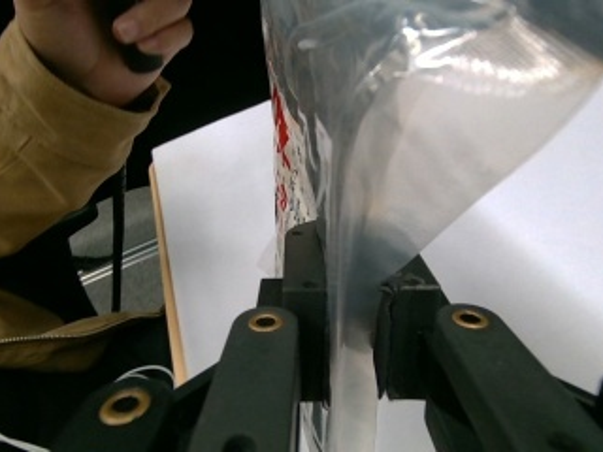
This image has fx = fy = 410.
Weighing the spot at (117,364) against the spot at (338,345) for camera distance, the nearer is the spot at (338,345).
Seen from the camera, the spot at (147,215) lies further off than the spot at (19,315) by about 125.3 cm.
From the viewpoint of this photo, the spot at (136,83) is 25.6 cm away.
